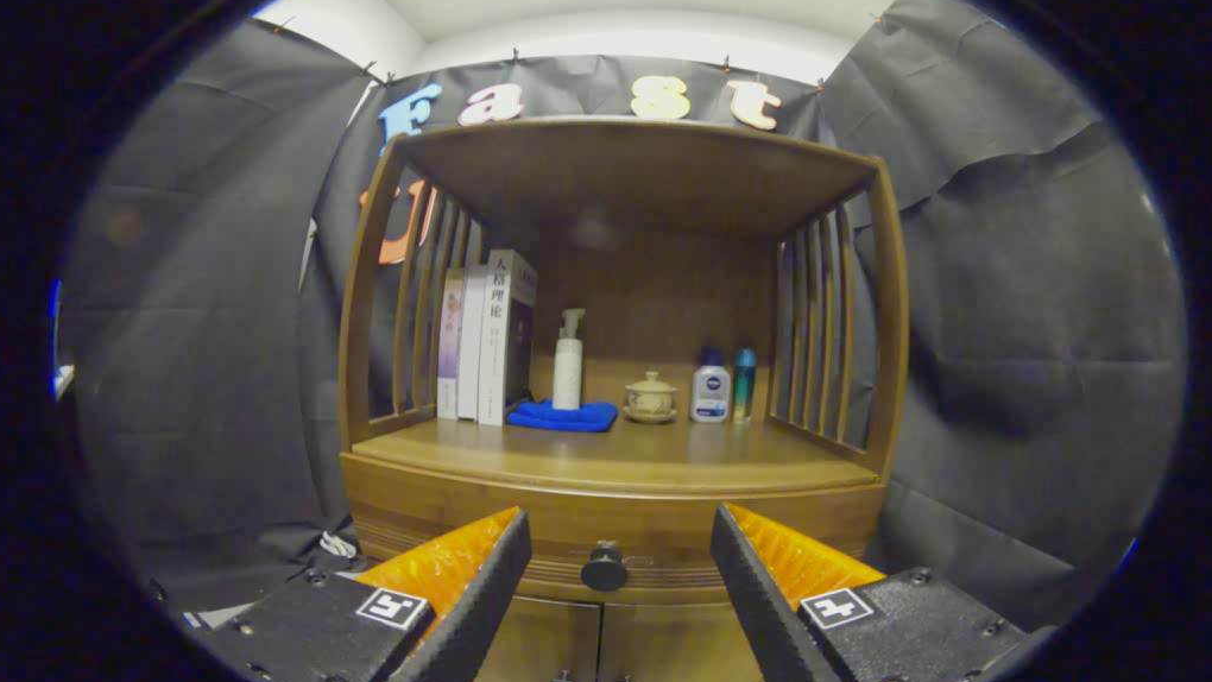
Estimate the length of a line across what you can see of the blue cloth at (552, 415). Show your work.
Physical size ≈ 14.9 cm
Endpoints: (509, 415), (614, 417)
Size in the image = √((614 - 509)² + (417 - 415)²) = 105 px
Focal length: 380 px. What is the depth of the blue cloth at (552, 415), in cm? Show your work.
Distance from the camera = focal length × physical size / size in the image = 380 × 14.9 / 105 = 53.9 cm
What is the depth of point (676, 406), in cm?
66.8
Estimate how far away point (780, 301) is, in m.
0.641
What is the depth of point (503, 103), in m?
1.027
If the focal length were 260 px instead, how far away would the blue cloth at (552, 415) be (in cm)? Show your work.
Distance from the camera = focal length × physical size / size in the image = 260 × 14.9 / 105 = 36.9 cm
